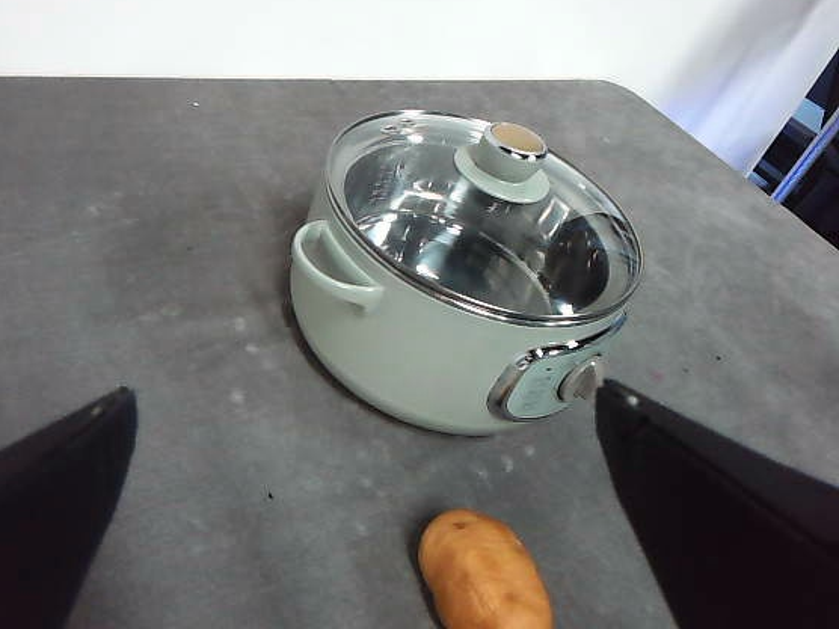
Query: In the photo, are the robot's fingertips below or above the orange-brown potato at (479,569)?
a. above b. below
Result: a. above
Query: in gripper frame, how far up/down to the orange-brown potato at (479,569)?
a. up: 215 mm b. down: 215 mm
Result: b. down: 215 mm
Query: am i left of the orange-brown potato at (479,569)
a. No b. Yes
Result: b. Yes
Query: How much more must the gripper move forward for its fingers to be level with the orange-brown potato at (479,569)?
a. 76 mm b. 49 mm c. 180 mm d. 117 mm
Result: c. 180 mm
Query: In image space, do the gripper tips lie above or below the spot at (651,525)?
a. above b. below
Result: a. above
